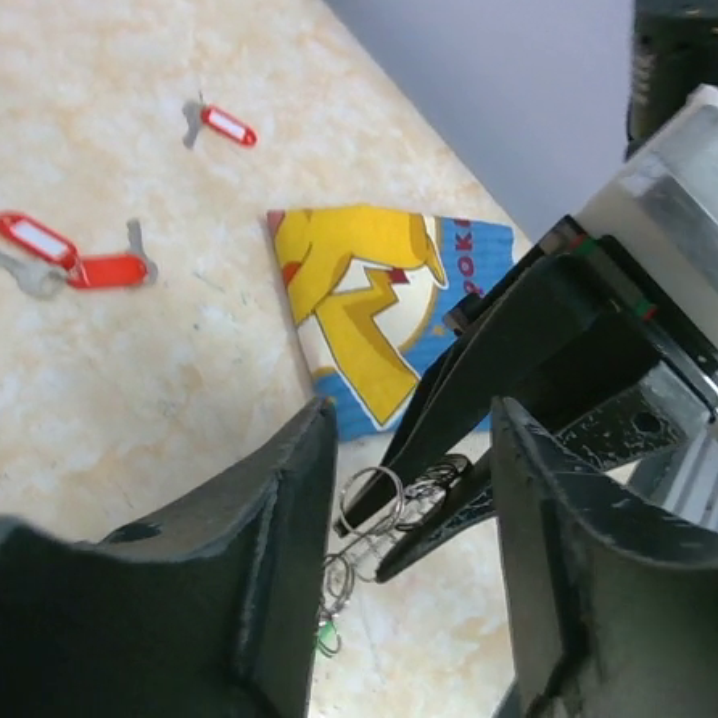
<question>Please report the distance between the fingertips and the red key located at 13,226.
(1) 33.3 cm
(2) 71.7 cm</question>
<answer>(1) 33.3 cm</answer>
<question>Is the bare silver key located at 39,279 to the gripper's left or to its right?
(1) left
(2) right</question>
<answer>(1) left</answer>
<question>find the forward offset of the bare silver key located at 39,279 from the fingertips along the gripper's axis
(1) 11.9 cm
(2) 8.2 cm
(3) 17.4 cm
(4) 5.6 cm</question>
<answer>(3) 17.4 cm</answer>
